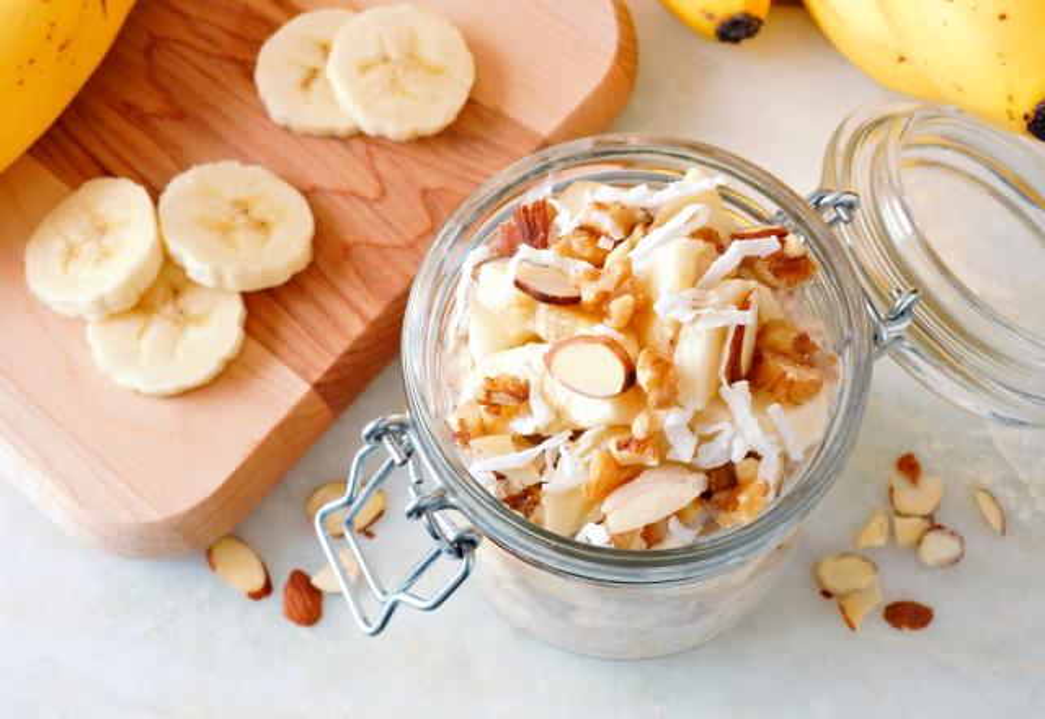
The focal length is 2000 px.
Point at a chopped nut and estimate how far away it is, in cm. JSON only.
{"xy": [786, 378], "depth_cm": 36.4}
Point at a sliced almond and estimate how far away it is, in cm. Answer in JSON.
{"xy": [743, 342], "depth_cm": 36.1}
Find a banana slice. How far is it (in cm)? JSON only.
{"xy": [170, 335], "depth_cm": 45.4}
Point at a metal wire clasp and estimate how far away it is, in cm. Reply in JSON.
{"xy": [417, 510], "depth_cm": 38.0}
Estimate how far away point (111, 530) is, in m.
0.44
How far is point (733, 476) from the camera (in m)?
0.37
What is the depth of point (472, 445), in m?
0.37
